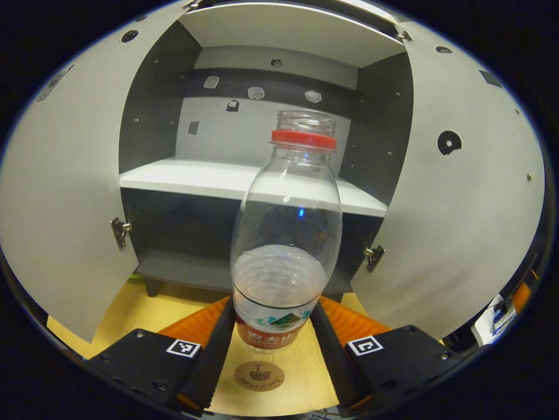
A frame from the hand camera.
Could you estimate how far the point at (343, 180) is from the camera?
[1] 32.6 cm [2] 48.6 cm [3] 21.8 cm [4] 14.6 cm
2
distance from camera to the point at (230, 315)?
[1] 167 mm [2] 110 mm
2
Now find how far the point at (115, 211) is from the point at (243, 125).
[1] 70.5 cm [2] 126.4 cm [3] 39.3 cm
3
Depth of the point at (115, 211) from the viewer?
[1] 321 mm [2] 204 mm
2
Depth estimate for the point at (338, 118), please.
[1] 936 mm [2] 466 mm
2
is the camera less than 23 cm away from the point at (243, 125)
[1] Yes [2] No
2
